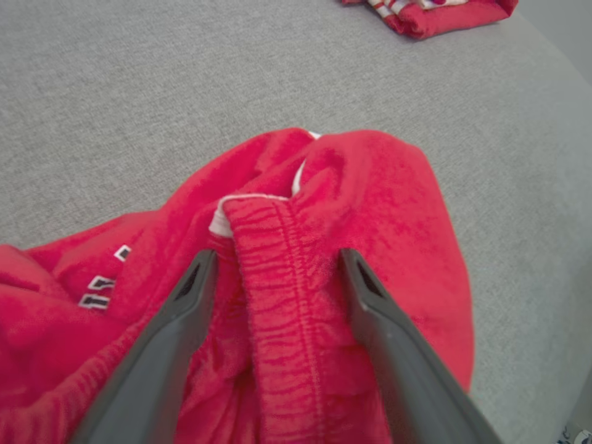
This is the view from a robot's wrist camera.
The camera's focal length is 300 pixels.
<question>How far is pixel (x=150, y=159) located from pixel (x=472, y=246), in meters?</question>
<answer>about 0.182 m</answer>
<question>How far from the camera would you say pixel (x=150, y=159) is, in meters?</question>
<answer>about 0.135 m</answer>
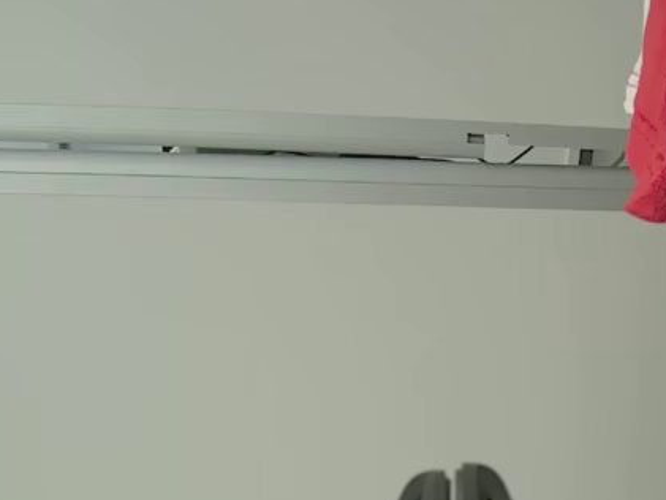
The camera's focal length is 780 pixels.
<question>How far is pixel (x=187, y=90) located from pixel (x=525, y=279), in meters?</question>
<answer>about 0.330 m</answer>
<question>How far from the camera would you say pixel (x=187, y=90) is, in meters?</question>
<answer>about 0.691 m</answer>
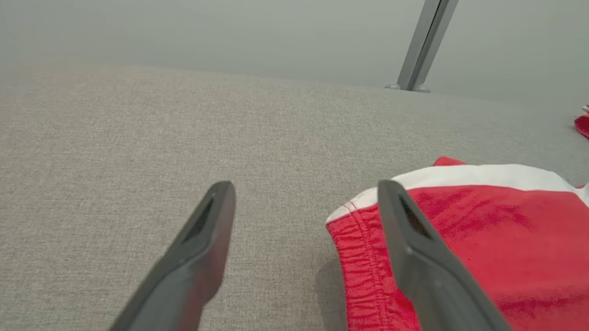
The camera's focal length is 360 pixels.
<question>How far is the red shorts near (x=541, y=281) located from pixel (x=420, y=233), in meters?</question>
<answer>about 0.150 m</answer>
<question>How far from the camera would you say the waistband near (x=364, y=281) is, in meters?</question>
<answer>about 0.161 m</answer>
